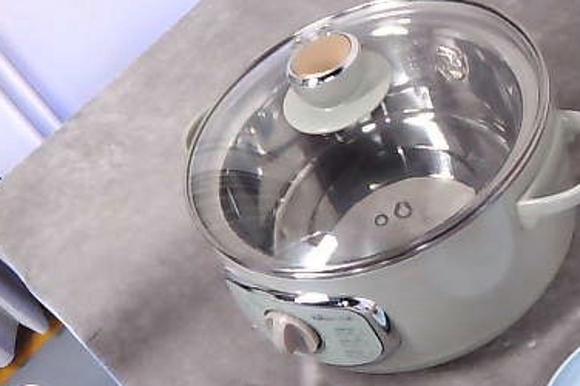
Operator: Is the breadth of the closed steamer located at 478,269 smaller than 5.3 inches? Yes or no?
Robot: No
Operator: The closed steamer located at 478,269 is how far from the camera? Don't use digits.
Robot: Fifteen inches
